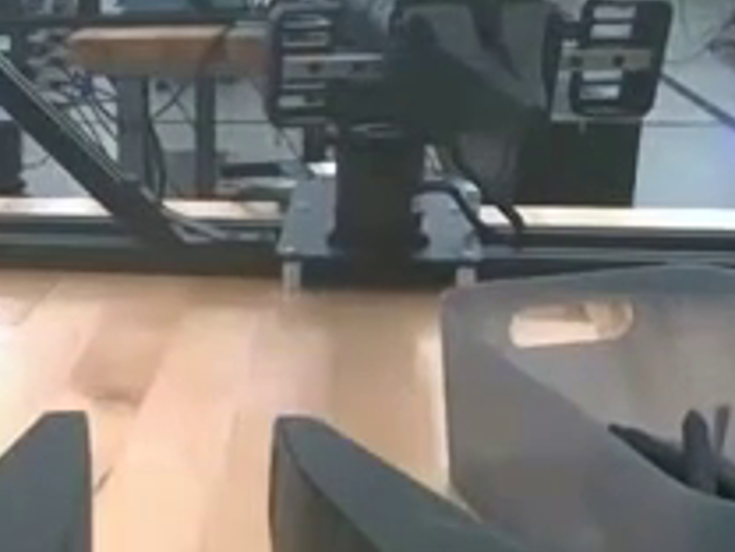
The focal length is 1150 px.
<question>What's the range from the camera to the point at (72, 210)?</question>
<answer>81.0 centimeters</answer>
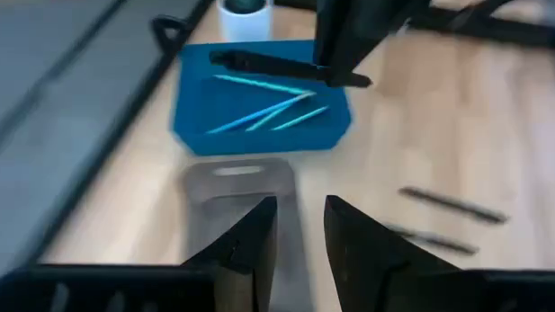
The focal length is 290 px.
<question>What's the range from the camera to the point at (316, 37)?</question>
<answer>17.3 centimeters</answer>
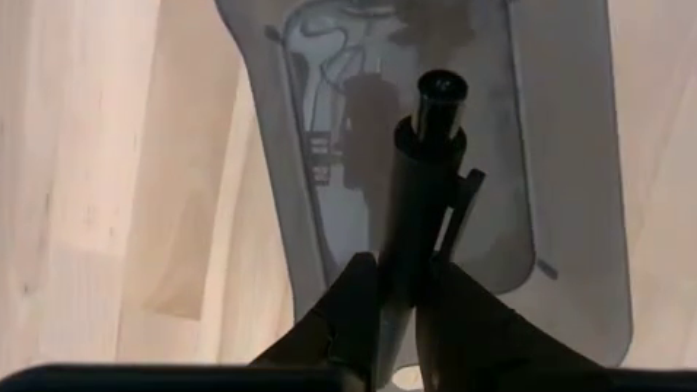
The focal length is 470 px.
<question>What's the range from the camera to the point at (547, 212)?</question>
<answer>26.2 centimeters</answer>
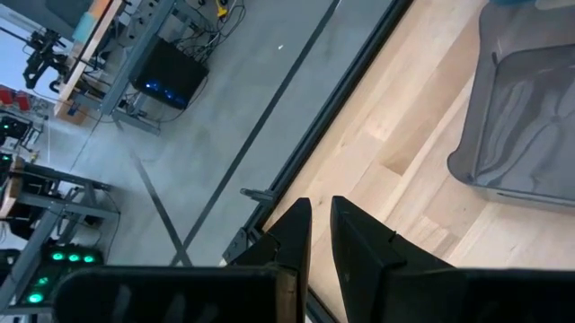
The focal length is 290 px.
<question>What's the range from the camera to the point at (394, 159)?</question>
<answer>38.2 centimeters</answer>
